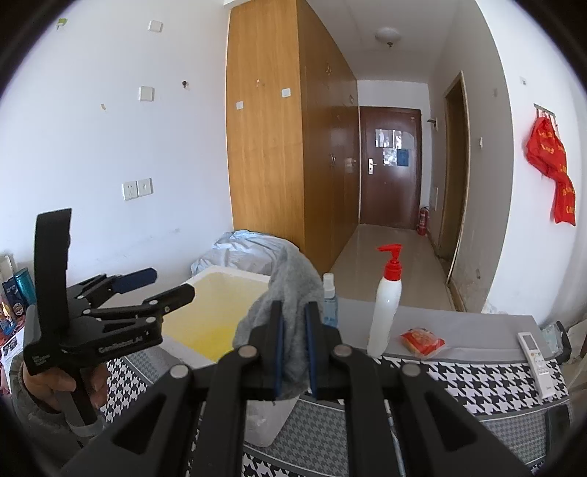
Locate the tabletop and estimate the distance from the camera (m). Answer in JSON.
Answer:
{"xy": [458, 382], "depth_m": 0.251}

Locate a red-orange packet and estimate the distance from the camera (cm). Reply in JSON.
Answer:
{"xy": [421, 342], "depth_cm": 33.4}

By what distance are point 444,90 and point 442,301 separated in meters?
2.376

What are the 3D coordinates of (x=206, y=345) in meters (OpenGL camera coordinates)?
(-0.134, -0.146, -0.302)

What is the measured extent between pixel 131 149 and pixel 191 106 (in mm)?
500

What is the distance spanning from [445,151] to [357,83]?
1.961m

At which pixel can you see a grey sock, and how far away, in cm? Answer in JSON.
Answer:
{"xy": [289, 300], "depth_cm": 10.9}

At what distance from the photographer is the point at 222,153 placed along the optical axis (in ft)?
4.742

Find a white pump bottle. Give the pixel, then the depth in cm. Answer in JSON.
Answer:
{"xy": [385, 312], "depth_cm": 31.1}

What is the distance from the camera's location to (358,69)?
243.7cm

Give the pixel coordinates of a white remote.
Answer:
[535,361]

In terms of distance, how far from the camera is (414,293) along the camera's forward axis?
1765mm

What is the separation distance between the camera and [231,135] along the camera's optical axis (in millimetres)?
1423

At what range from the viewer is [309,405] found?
269 mm

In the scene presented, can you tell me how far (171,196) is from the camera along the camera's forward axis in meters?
1.127

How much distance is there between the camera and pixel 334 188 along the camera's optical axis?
207.5 cm

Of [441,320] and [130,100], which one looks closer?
[441,320]

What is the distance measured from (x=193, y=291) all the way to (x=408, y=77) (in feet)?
12.986

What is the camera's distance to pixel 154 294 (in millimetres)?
1089

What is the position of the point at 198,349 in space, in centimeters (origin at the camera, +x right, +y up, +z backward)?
(-14.3, -15.0, -29.2)

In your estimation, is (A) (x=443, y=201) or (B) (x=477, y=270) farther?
(A) (x=443, y=201)

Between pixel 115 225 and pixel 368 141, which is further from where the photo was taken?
pixel 368 141
